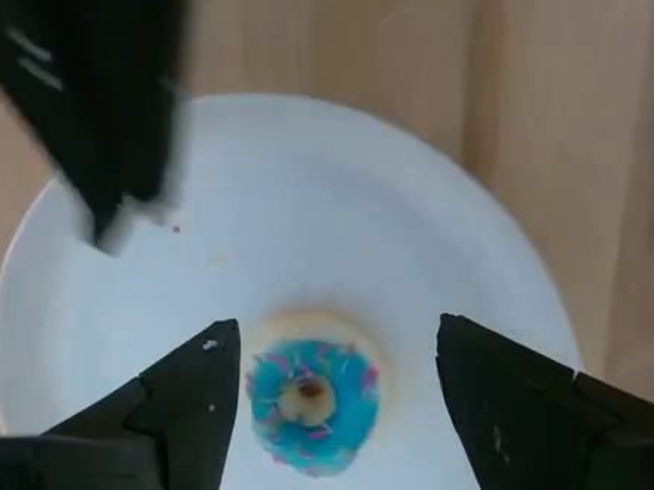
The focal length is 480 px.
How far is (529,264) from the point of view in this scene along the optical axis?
0.138m

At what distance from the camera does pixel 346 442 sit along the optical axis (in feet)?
0.524

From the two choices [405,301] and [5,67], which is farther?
[405,301]

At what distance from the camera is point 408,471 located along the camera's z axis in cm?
16.1

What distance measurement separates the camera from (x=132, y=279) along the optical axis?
17.0 centimetres

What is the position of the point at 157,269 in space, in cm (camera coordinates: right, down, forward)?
(-6.1, 0.9, 16.8)

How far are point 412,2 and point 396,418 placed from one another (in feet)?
0.432

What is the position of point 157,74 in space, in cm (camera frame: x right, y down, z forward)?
(-2.3, -2.3, 6.2)

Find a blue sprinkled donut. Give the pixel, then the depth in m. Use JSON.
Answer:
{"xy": [310, 405], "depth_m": 0.157}

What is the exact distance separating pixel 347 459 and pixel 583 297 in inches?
3.66

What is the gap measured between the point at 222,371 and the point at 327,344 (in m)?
0.077

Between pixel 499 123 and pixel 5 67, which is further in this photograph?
pixel 499 123

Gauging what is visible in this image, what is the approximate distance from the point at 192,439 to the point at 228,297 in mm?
98

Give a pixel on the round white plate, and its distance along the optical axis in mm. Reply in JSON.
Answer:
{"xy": [406, 228], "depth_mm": 145}

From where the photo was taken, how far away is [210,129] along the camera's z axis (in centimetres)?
15.5

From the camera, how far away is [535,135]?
14.7 cm

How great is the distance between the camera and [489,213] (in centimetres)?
13.7

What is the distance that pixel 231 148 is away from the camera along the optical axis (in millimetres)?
156

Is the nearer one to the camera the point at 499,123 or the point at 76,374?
the point at 499,123
